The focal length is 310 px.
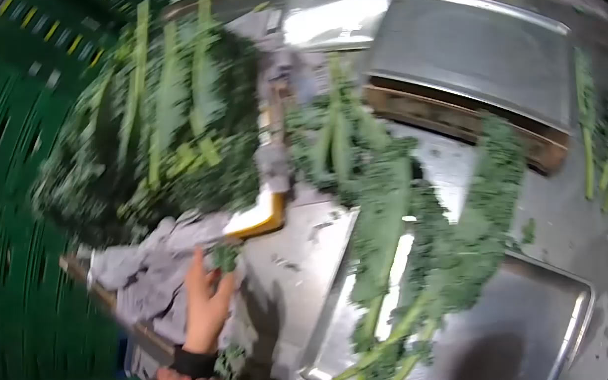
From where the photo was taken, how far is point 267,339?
488 mm

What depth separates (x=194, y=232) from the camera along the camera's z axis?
54.7cm

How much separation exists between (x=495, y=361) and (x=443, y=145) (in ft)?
1.131

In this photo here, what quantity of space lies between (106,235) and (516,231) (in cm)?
81.7

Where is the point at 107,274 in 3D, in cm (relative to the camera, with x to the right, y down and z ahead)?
(-48.4, 19.4, 61.8)

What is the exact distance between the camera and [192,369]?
0.293 meters

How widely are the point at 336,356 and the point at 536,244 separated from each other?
34.8cm

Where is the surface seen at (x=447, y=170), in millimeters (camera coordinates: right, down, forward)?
(234, -38, 461)

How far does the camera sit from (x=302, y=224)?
0.527 m

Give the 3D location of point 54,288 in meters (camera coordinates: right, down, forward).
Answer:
(-1.233, 0.436, 1.068)

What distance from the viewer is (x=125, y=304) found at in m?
0.646

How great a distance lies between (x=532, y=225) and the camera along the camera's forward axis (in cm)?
37.4

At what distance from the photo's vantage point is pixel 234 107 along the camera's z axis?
49.2 cm

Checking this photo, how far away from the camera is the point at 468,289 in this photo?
260 mm

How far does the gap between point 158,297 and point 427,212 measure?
562 millimetres

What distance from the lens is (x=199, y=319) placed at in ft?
1.105
